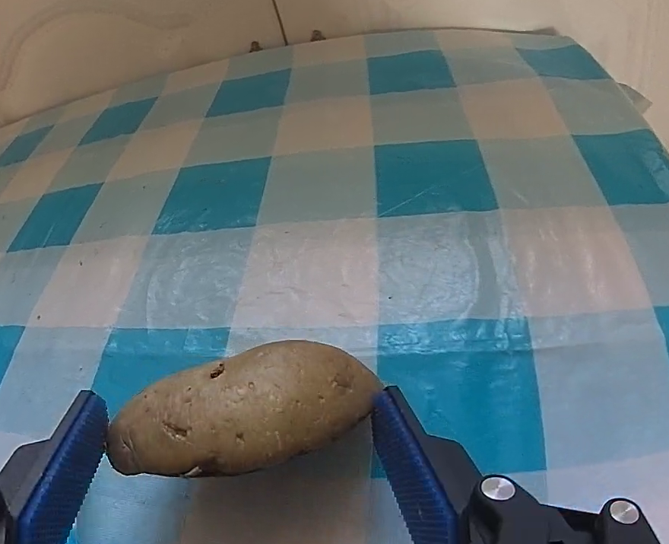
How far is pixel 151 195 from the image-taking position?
246 mm

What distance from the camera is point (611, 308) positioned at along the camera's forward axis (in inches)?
6.14

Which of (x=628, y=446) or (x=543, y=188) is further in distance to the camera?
(x=543, y=188)

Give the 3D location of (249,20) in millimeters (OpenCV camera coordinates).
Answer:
(-61, -206, 339)

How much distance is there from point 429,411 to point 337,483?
0.120ft

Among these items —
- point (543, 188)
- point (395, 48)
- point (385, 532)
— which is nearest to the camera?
point (385, 532)

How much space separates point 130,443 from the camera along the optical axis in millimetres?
101

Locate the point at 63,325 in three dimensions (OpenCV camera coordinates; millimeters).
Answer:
(-124, 25, 190)

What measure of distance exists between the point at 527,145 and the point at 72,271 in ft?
0.81

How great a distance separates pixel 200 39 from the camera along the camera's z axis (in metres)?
0.35

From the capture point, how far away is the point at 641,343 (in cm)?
14.4

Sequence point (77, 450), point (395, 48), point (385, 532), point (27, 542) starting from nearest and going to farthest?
1. point (27, 542)
2. point (77, 450)
3. point (385, 532)
4. point (395, 48)

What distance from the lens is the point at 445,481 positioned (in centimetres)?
8.2

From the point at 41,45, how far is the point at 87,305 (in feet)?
1.03

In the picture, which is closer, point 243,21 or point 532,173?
point 532,173

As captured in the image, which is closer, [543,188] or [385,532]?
[385,532]

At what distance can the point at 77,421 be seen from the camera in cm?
9.2

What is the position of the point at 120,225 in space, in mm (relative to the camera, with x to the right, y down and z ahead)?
(-114, -26, 232)

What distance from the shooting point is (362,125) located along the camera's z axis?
256 mm

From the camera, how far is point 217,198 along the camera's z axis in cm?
23.2

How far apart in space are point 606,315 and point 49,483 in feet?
0.59

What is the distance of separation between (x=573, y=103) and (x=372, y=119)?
0.412ft
